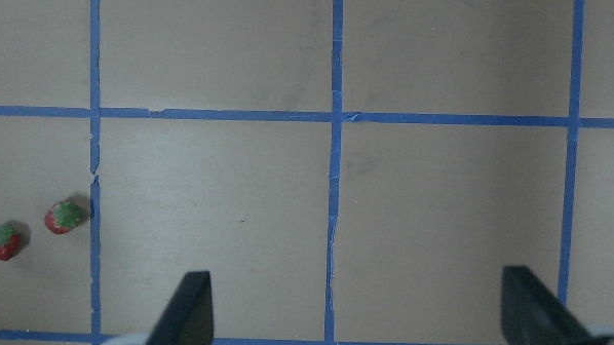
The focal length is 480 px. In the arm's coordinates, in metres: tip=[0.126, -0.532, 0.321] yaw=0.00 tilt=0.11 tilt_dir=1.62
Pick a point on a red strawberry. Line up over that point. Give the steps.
Red strawberry: pixel (4, 237)
Going straight down, the gripper lands at: (335, 166)
Error right in the picture ≈ -0.327 m
Error up in the picture ≈ -0.061 m
Picture right, in the arm's axes = (cos(yaw), sin(yaw)) = (cos(0.00), sin(0.00)) = (1.000, 0.000)
Picture up, in the arm's axes = (-sin(yaw), cos(yaw)) = (0.000, 1.000)
Move = error right * picture right + error up * picture up = -0.327 * (1.000, 0.000) + (-0.061) * (0.000, 1.000) = (-0.327, -0.061) m
Target = tip + move = (0.126, -0.532) + (-0.327, -0.061) = (-0.201, -0.593) m
Distance to move = sqrt((-0.327)^2 + (-0.061)^2) = 0.333 m
Lined up to begin with (within 0.02 m)? 0.333 >= 0.02, so no
